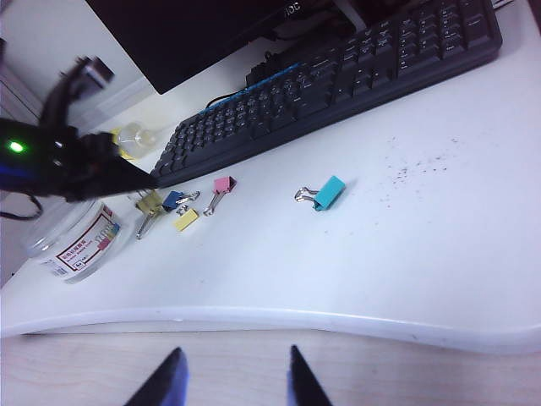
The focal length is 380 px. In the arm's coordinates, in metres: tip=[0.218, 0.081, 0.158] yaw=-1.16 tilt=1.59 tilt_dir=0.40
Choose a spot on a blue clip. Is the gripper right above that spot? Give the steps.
Blue clip: pixel (324, 198)
Spot straight below the gripper: below the image
Offset right in the image ≈ 0.006 m
Offset up in the image ≈ 0.183 m
Image right, in the arm's axes = (cos(yaw), sin(yaw)) = (cos(-1.16), sin(-1.16)) = (0.399, -0.917)
Image up, in the arm's axes = (-sin(yaw), cos(yaw)) = (0.917, 0.399)
Move = offset right * image right + offset up * image up = 0.006 * (0.399, -0.917) + 0.183 * (0.917, 0.399) = (0.170, 0.068) m
Goal = tip + move = (0.218, 0.081) + (0.170, 0.068) = (0.388, 0.149) m
Length of the move = sqrt(0.170^2 + 0.068^2) = 0.183 m
Lined up (within 0.02 m)? 0.183 >= 0.02, so no
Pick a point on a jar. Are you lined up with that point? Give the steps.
Jar: pixel (73, 236)
Spot straight below the gripper: below the image
Offset right in the image ≈ -0.276 m
Offset up in the image ≈ 0.284 m
Image right, in the arm's axes = (cos(yaw), sin(yaw)) = (cos(-1.16), sin(-1.16)) = (0.399, -0.917)
Image up, in the arm's axes = (-sin(yaw), cos(yaw)) = (0.917, 0.399)
Move = offset right * image right + offset up * image up = -0.276 * (0.399, -0.917) + 0.284 * (0.917, 0.399) = (0.150, 0.366) m
Goal = tip + move = (0.218, 0.081) + (0.150, 0.366) = (0.368, 0.447) m
Length of the move = sqrt(0.150^2 + 0.366^2) = 0.396 m
Lined up (within 0.02 m)? 0.396 >= 0.02, so no
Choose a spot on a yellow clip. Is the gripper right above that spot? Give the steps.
Yellow clip: pixel (190, 216)
Spot straight below the gripper: below the image
Offset right in the image ≈ -0.142 m
Offset up in the image ≈ 0.277 m
Image right, in the arm's axes = (cos(yaw), sin(yaw)) = (cos(-1.16), sin(-1.16)) = (0.399, -0.917)
Image up, in the arm's axes = (-sin(yaw), cos(yaw)) = (0.917, 0.399)
Move = offset right * image right + offset up * image up = -0.142 * (0.399, -0.917) + 0.277 * (0.917, 0.399) = (0.197, 0.241) m
Goal = tip + move = (0.218, 0.081) + (0.197, 0.241) = (0.415, 0.322) m
Length of the move = sqrt(0.197^2 + 0.241^2) = 0.311 m
Lined up (within 0.02 m)? 0.311 >= 0.02, so no
